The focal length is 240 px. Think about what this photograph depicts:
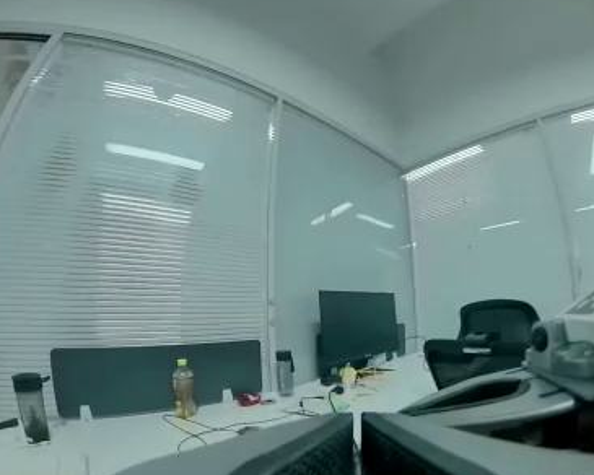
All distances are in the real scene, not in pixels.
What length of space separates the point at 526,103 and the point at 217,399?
105.93 inches

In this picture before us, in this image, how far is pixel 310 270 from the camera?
1.32m

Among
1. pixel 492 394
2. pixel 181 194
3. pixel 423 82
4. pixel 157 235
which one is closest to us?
pixel 492 394

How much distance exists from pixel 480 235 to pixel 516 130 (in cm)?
86.6

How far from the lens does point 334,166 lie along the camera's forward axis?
1.65 meters

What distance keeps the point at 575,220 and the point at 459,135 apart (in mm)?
1127

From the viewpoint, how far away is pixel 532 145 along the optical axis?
4.050 ft

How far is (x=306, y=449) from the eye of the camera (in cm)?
6.0

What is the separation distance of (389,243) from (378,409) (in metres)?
1.30

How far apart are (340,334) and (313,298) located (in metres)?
0.25

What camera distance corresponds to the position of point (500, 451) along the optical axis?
0.125ft

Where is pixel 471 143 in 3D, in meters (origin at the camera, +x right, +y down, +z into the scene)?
(1.327, -0.816, 1.637)

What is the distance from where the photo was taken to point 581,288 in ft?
2.67

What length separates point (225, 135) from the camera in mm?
1271

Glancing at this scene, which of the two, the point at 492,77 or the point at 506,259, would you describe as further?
the point at 492,77

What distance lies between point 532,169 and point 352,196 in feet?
4.26

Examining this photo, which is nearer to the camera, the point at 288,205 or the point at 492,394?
the point at 492,394

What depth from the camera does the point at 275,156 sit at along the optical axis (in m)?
1.38

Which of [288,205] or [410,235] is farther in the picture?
[410,235]

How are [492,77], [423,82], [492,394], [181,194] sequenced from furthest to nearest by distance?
[423,82] → [492,77] → [181,194] → [492,394]

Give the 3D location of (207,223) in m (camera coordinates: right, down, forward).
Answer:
(-0.396, -0.067, 1.108)

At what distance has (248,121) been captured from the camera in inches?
54.06

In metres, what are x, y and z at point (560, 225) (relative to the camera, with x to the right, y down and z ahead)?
(1.602, -0.171, 1.006)
